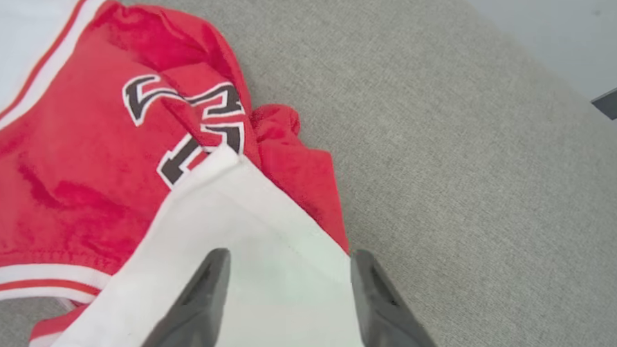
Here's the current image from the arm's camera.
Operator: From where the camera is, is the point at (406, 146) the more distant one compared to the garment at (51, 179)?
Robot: Yes
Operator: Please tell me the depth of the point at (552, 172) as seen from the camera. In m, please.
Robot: Roughly 0.272 m
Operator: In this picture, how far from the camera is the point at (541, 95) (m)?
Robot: Roughly 0.293 m
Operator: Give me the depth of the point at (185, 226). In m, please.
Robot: Roughly 0.123 m
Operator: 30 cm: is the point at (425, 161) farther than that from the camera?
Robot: No
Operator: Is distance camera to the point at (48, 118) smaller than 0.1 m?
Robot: No
